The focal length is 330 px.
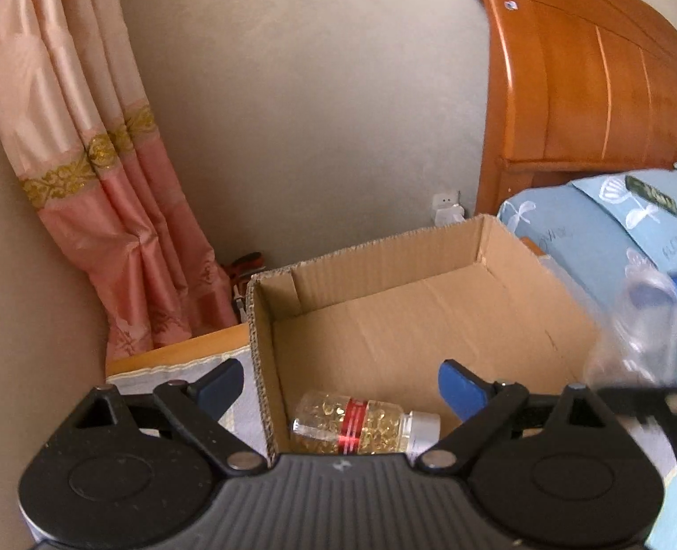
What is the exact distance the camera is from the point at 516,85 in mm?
514

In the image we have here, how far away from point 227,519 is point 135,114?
562mm

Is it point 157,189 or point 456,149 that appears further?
point 456,149

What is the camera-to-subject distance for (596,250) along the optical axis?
19.72 inches

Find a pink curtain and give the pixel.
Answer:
[101, 200]

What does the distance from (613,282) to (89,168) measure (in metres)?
0.849

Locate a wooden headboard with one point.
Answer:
(589, 76)

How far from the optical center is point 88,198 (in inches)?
13.85

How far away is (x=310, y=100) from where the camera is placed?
2.125 ft

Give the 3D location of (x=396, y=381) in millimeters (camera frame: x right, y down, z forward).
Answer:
(47, 86, 255)

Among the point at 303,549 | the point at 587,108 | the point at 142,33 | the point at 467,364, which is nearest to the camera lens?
the point at 303,549

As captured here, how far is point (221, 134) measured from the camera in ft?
2.136

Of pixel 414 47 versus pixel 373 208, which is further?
pixel 373 208

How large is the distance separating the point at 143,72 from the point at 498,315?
0.766 metres

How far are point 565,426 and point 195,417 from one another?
94 mm

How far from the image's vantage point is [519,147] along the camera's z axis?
0.593 m

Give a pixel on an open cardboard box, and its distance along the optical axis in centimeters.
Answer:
(390, 253), 30.5 centimeters

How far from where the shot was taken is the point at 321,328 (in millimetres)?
304

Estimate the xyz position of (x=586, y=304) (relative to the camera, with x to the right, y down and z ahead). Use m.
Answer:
(0.285, 0.032, 0.299)

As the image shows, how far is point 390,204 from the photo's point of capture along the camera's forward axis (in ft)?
2.824
